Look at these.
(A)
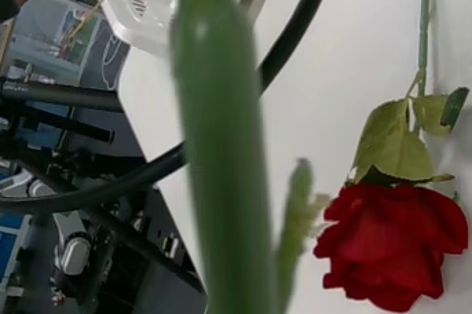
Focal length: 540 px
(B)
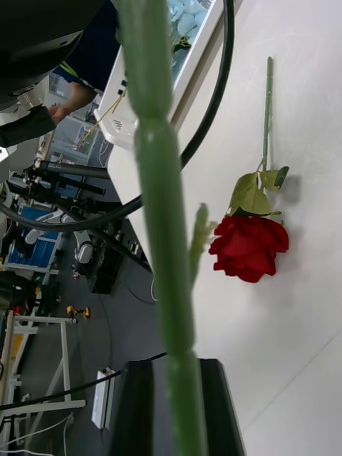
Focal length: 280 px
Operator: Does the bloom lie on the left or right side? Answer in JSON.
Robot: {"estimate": "right"}
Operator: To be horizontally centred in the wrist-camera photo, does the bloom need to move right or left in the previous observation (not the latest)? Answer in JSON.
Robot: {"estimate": "left"}
